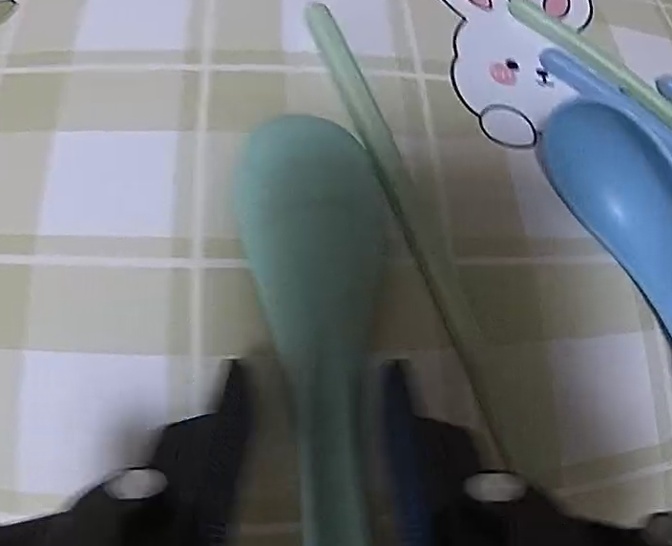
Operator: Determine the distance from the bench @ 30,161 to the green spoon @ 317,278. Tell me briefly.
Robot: approx 3.4 inches
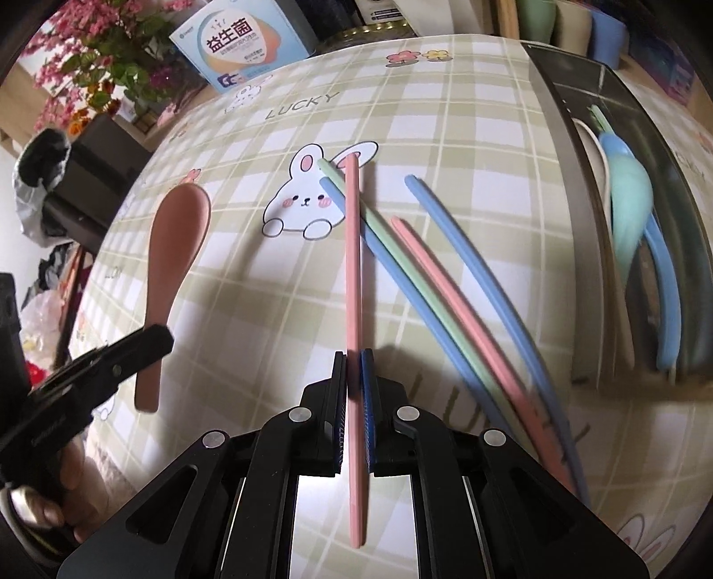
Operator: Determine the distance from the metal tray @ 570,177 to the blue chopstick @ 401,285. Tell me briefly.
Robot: approx 4.7 inches
